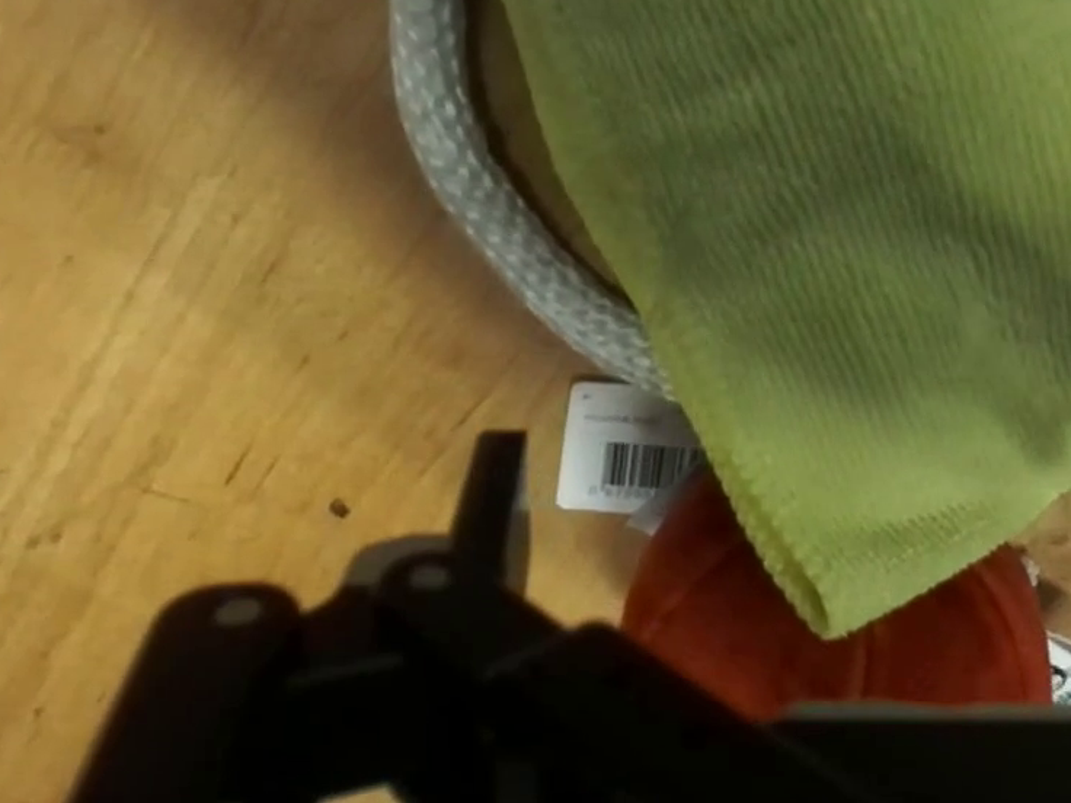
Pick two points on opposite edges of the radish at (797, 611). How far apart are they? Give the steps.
Actual size: about 7.6 cm
Edges: (635, 572), (1052, 674)
Size in the image = sqrt((1052 - 635)^2 + (674 - 572)^2) = 429 px
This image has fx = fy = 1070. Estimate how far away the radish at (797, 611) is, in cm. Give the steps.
Depth = focal length * actual size / size in the image = 1070 * 7.6 / 429 = 19.0 cm
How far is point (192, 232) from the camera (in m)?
0.21
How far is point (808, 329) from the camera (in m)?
0.17
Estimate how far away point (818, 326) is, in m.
0.17
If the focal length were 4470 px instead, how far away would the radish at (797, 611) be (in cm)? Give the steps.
Depth = focal length * actual size / size in the image = 4470 * 7.6 / 429 = 79.2 cm
